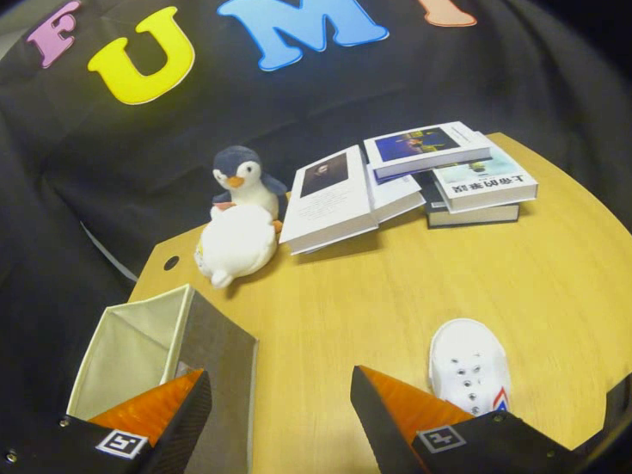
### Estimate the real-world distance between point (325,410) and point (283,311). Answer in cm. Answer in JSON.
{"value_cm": 20.0}

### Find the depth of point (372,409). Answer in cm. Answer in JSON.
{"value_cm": 10.2}

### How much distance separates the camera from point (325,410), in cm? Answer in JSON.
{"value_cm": 29.0}

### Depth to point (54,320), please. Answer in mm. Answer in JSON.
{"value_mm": 598}

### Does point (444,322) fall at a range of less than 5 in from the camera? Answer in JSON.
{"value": false}

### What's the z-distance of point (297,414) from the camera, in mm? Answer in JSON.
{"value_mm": 296}

